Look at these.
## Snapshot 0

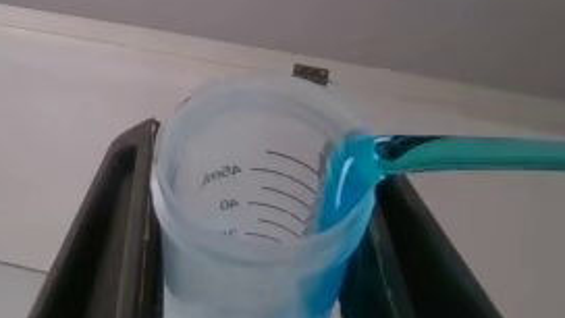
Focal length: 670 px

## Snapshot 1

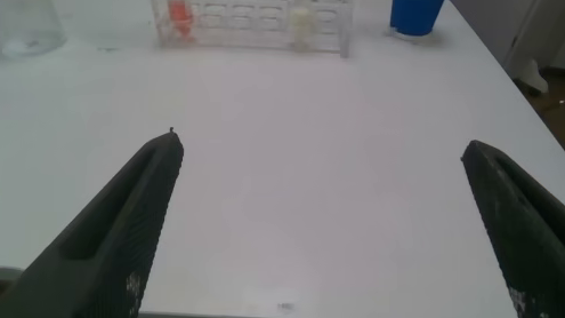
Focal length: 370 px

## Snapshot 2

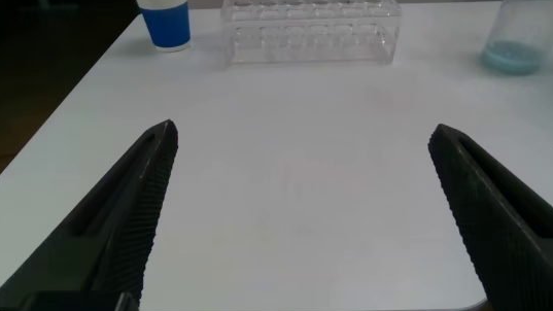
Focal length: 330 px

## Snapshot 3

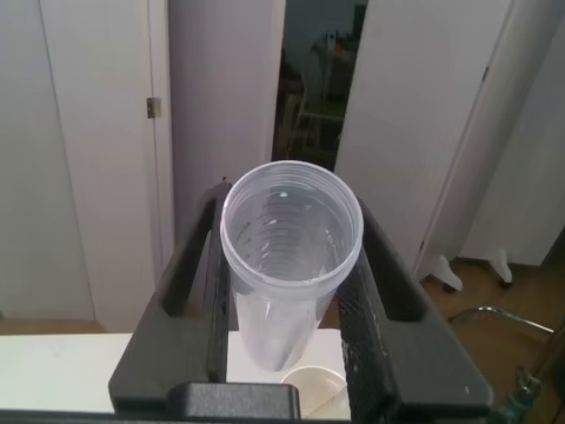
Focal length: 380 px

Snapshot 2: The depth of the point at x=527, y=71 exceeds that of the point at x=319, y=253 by 184 millimeters.
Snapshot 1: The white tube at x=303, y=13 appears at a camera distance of 449 millimeters.
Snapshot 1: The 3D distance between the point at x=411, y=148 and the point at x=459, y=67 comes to 181 millimeters.
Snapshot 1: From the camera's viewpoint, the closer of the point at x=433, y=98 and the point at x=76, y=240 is the point at x=76, y=240.
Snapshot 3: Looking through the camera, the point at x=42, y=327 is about 1301 millimeters away.
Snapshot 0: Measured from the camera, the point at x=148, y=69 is 841 millimeters away.
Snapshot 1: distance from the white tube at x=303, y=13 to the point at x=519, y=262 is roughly 413 millimeters
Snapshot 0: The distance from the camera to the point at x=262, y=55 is 862 millimeters.
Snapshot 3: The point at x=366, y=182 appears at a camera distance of 1432 millimeters.
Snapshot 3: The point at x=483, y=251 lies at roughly 1886 millimeters from the camera.
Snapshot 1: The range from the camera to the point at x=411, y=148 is 345 millimeters.
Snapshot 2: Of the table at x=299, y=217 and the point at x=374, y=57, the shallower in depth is the table at x=299, y=217.
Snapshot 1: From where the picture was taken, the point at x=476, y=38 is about 519 millimeters away.
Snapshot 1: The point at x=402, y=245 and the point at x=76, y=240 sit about 232 millimeters from each other.
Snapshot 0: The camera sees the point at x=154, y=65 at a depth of 838 millimeters.
